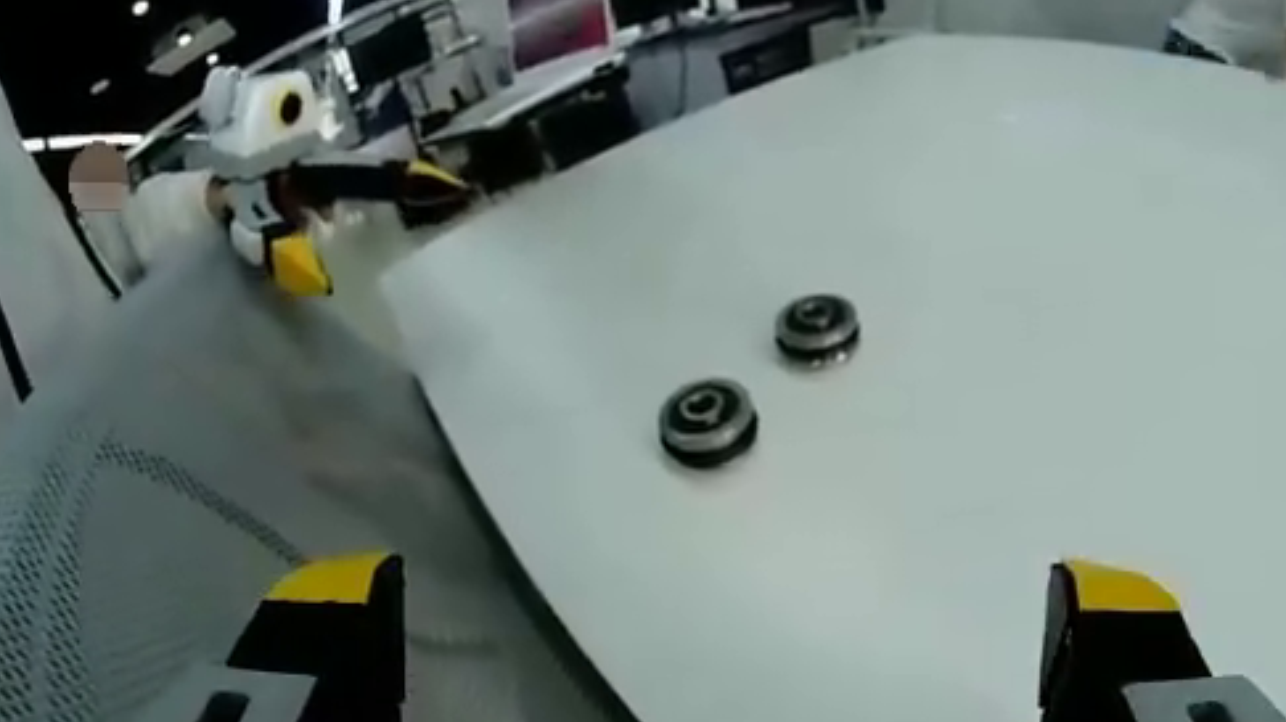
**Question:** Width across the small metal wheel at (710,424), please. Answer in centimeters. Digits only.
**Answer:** 4.1

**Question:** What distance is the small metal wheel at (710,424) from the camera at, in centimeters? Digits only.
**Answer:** 23.0

